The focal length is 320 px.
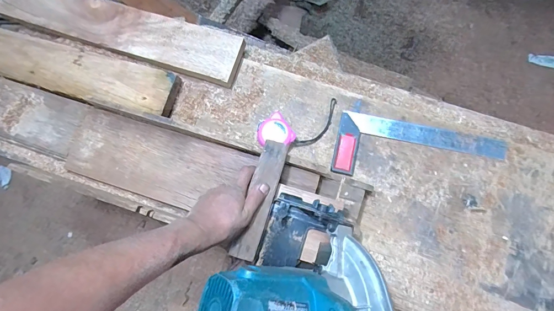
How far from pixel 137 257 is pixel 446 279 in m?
0.50

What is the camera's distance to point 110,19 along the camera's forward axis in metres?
0.72

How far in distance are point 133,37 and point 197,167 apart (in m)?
0.35

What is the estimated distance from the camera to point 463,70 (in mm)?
1541

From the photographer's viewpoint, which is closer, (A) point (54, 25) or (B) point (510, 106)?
(A) point (54, 25)

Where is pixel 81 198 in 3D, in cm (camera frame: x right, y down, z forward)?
(-80.0, 17.7, 130.5)

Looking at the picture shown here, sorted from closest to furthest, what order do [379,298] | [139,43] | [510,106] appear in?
[379,298] → [139,43] → [510,106]

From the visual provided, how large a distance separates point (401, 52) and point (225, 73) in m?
1.21

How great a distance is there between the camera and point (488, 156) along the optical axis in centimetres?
59.3

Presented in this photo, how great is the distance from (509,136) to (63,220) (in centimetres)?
154.1

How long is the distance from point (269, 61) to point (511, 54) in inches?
53.27

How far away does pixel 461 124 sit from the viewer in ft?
2.02

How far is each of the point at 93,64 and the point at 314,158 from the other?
0.52 meters

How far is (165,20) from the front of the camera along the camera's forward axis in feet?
2.31

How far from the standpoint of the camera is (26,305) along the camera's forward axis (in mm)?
265

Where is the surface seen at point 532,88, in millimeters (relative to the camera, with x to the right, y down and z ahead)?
(1155, -303, 1441)

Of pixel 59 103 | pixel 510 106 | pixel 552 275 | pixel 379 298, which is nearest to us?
pixel 379 298

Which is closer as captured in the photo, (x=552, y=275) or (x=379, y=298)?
(x=379, y=298)

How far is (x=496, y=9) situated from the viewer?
1.51m

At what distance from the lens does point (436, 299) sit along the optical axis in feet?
1.80

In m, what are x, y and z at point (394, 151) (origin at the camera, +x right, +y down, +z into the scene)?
(0.226, -0.007, 0.612)

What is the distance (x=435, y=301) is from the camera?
0.55 m
